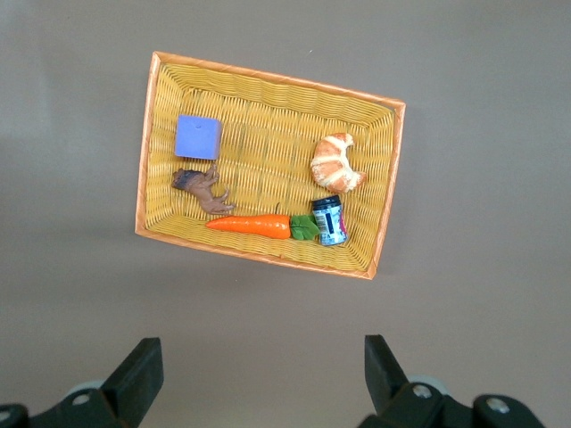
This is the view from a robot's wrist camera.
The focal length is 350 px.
Ignoring sideways offset, the purple cube is ahead of the fingertips along the gripper's axis by 37.6 cm.
The in-plane displacement between the gripper axis and the purple cube amounts to 11.9 cm left and 14.0 cm up.
